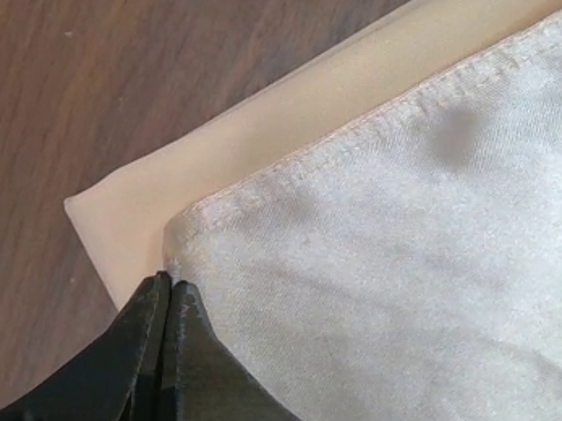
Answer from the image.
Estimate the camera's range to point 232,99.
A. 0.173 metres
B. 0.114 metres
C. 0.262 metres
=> A
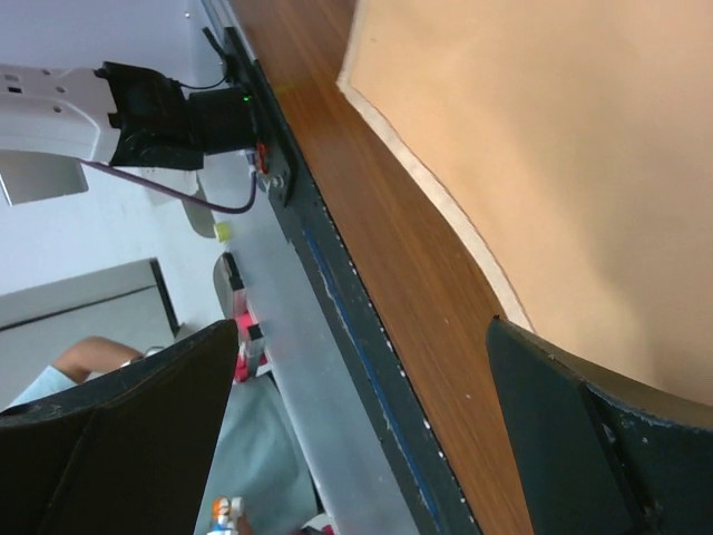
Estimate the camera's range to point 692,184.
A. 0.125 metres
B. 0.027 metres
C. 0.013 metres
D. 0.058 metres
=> A
